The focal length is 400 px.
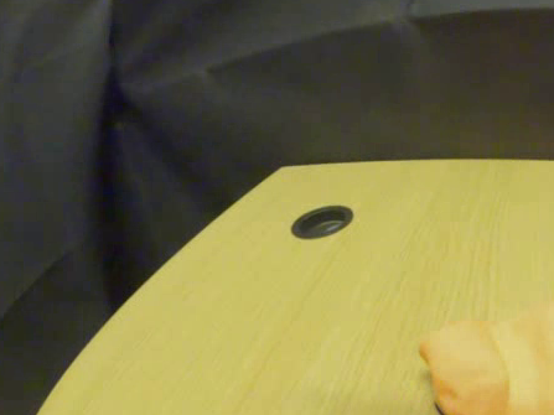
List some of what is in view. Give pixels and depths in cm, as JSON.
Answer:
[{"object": "wooden table", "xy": [244, 363], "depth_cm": 22.4}]

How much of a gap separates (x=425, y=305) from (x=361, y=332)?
0.042 m

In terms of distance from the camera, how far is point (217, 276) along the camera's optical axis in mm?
336

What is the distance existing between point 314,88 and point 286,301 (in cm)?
36.7

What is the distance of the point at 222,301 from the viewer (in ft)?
0.973

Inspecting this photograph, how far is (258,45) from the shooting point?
55.6 cm

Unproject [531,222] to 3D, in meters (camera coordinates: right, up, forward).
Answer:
(0.185, -0.009, 0.248)

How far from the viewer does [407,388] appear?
0.161 meters

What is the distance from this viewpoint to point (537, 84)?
0.339 metres

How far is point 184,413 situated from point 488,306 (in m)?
0.195

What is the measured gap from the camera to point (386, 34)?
1.419ft

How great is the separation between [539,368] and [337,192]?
30.1 centimetres

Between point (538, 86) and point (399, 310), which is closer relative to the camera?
point (399, 310)

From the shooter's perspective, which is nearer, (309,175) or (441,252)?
(441,252)

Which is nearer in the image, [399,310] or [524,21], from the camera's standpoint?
[399,310]

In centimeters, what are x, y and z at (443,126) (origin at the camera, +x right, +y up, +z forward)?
(18.8, 11.3, 43.3)

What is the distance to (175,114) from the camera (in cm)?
71.6

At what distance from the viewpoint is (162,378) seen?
0.240 metres
